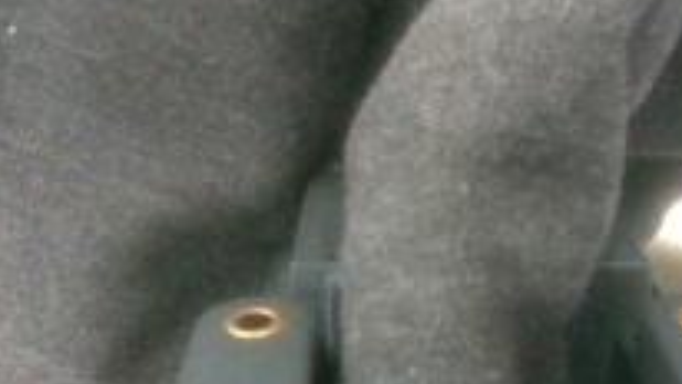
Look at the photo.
**Would the fabric at (468, 306) be more than 3 in from the camera in this shot? (Y/N)**
N

**What is the distance between the camera and the surface at (61, 163)?**
approx. 3.4 in

**depth of the surface at (428, 355)**
approx. 2.3 in

**Next, the distance between the surface at (64, 372) and the surface at (428, 355).**
approx. 2.4 in

